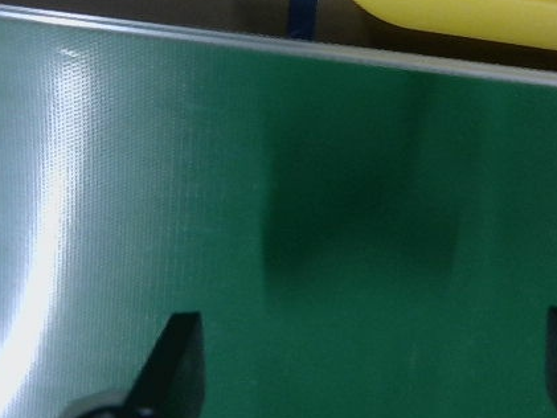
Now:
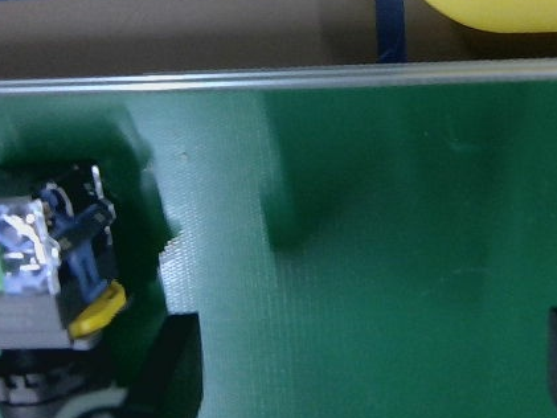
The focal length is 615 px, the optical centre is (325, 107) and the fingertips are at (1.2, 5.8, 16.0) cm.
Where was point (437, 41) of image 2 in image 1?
[344, 27]
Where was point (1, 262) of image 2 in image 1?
out of view
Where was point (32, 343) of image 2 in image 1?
out of view
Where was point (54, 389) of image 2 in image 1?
out of view
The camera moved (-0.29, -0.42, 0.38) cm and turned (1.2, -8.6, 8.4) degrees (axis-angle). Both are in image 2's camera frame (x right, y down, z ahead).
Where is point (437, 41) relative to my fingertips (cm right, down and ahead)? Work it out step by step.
In image 1: (344, 27)
Lens distortion: small, but the point shifts too little to triangulate reliably
Depth by eye ≈ 21.5 cm
Right of the camera = (x - centre x) * depth / focal length = (437 - 325) * 21.5 / 615 = 3.9 cm
Down from the camera = (y - centre y) * depth / focal length = (41 - 107) * 21.5 / 615 = -2.3 cm
From the fingertips = (right, down, depth) - fingertips = (3.9, -2.3, 21.5) - (1.2, 5.8, 16.0) = (2.7, -8.1, 5.5) cm
Would the fingertips close on that exact spot? no
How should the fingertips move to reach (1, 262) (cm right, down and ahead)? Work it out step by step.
In image 1: out of view, so can't triangulate
Depth by eye ≈ 15.0 cm
Right of the camera = (x - centre x) * depth / focal length = (1 - 325) * 15.0 / 615 = -7.9 cm
Down from the camera = (y - centre y) * depth / focal length = (262 - 107) * 15.0 / 615 = 3.8 cm
From the fingertips = (right, down, depth) - fingertips = (-7.9, 3.8, 15.0) - (1.2, 5.8, 16.0) = (-9.1, -2.0, -1.0) cm
Would the fingertips close on that exact spot? no
